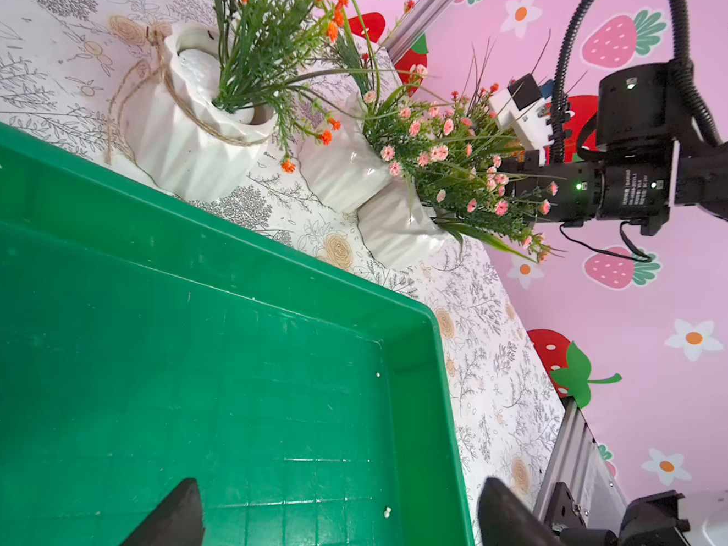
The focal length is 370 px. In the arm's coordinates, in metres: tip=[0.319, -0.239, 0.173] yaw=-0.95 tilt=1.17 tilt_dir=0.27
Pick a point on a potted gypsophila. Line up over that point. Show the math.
Potted gypsophila: pixel (205, 110)
Going straight down, the gripper lands at: (158, 516)
Offset right in the image ≈ -0.048 m (measured parallel to the ground, though from here the point appears right of the landing spot)
Offset up in the image ≈ 0.201 m
Image right, in the arm's axes = (cos(yaw), sin(yaw)) = (cos(-0.95), sin(-0.95)) = (0.582, -0.813)
Image up, in the arm's axes = (-sin(yaw), cos(yaw)) = (0.813, 0.582)
Move = offset right * image right + offset up * image up = -0.048 * (0.582, -0.813) + 0.201 * (0.813, 0.582) = (0.135, 0.156) m
New position = tip + move = (0.319, -0.239) + (0.135, 0.156) = (0.454, -0.083) m
Distance to move = sqrt(0.135^2 + 0.156^2) = 0.206 m
Lined up to begin with (within 0.02 m)? 0.206 >= 0.02, so no
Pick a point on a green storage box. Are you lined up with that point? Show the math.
Green storage box: pixel (81, 346)
Going straight down, the gripper lands at: (158, 516)
Offset right in the image ≈ -0.062 m
Offset up in the image ≈ 0.075 m
Image right, in the arm's axes = (cos(yaw), sin(yaw)) = (cos(-0.95), sin(-0.95)) = (0.582, -0.813)
Image up, in the arm's axes = (-sin(yaw), cos(yaw)) = (0.813, 0.582)
Move = offset right * image right + offset up * image up = -0.062 * (0.582, -0.813) + 0.075 * (0.813, 0.582) = (0.025, 0.094) m
New position = tip + move = (0.319, -0.239) + (0.025, 0.094) = (0.344, -0.145) m
Distance to move = sqrt(0.025^2 + 0.094^2) = 0.097 m
Lined up (within 0.02 m)? 0.097 >= 0.02, so no
